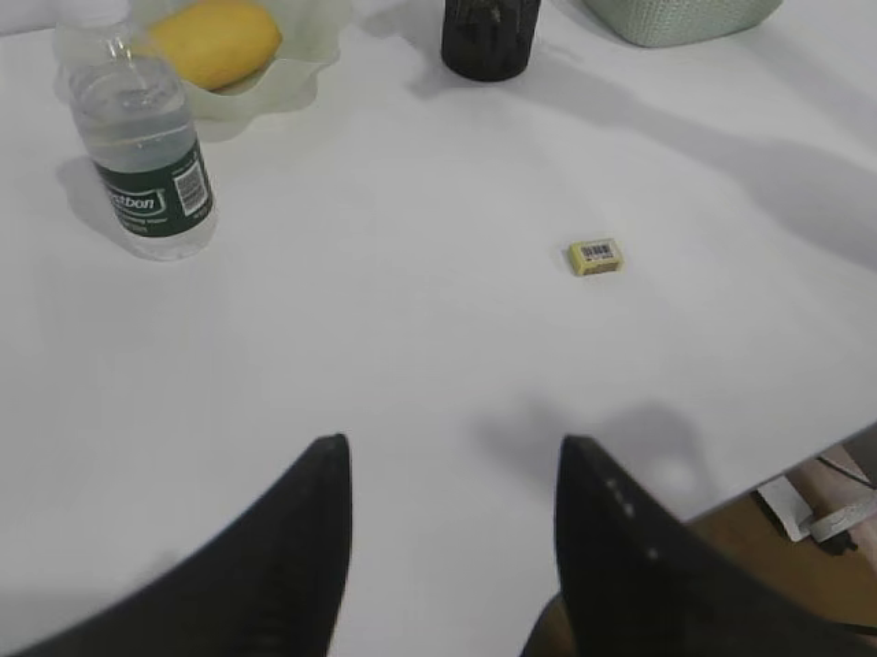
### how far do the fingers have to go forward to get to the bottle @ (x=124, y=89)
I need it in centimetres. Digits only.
26.0

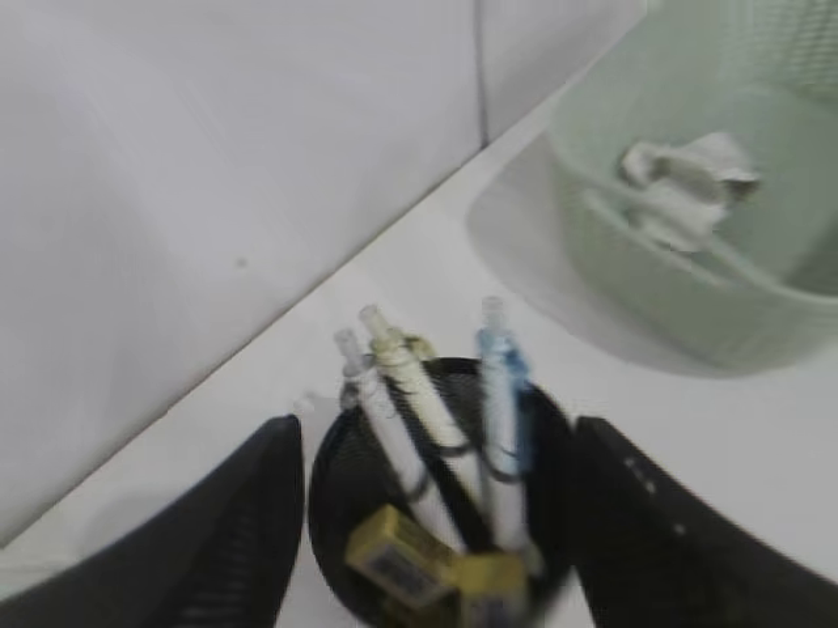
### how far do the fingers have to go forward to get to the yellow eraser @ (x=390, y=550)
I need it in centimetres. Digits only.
4.3

